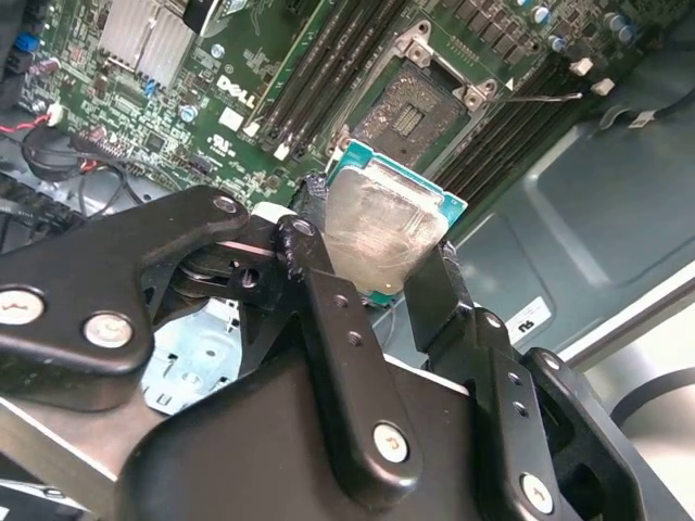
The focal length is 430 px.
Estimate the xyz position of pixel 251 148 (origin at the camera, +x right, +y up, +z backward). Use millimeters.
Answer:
(-65, 76, -297)

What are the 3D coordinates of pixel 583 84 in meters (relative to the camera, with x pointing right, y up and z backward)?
(0.147, 0.108, -0.263)

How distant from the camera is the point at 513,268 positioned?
26.7 centimetres

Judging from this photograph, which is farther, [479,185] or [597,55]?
[479,185]

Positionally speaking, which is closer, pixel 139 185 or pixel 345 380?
pixel 345 380

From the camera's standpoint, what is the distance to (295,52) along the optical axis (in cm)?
23.7

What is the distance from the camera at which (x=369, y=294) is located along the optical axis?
0.529 feet

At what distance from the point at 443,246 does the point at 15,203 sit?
231 millimetres

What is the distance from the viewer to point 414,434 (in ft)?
0.214

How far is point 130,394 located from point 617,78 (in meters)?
0.316

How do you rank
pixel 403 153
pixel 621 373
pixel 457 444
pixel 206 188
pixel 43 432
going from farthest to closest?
pixel 621 373 > pixel 403 153 > pixel 206 188 > pixel 457 444 > pixel 43 432

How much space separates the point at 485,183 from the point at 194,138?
0.675 ft

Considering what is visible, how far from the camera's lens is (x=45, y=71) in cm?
26.5

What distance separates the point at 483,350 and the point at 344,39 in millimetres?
217

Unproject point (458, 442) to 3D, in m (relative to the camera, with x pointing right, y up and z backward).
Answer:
(0.021, -0.033, -0.078)

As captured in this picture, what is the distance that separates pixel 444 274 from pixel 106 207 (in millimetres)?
272

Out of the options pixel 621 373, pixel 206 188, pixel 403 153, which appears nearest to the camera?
pixel 206 188

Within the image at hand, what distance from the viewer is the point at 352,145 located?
0.435 feet

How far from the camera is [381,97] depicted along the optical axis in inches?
10.71

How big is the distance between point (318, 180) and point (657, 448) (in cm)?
32.7

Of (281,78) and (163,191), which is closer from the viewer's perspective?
(281,78)

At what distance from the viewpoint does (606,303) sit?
0.200 m

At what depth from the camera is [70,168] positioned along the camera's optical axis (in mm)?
293
